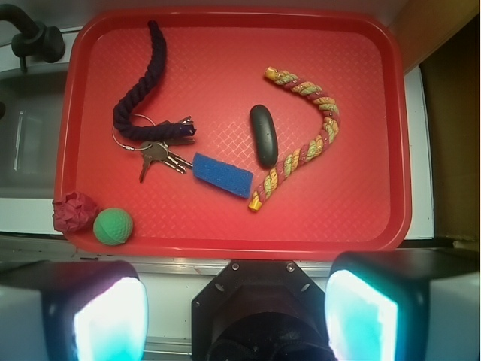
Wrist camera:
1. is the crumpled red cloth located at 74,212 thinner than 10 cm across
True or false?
true
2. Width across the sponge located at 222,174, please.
2.8 cm
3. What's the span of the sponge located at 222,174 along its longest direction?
7.1 cm
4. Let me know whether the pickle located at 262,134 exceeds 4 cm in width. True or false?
false
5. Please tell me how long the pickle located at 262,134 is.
7.4 cm
